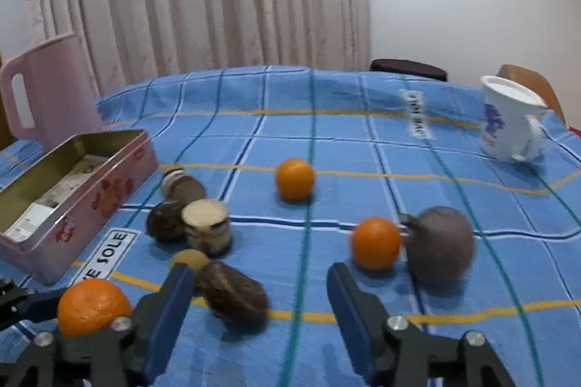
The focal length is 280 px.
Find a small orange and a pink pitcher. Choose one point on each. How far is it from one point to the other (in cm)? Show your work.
Small orange: pixel (293, 176), depth ≈ 22.8 cm
Pink pitcher: pixel (58, 108), depth ≈ 40.0 cm
Difference in the image plane ≈ 41.9 cm
Depth difference = 40.0 - 22.8 = 17.2 cm
Straight-line distance = √(difference in the image plane² + depth difference²) = √(41.9² + 17.2²) = 45.3 cm
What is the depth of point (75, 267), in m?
0.193
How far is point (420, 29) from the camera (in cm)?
179.7
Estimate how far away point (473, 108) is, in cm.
32.6
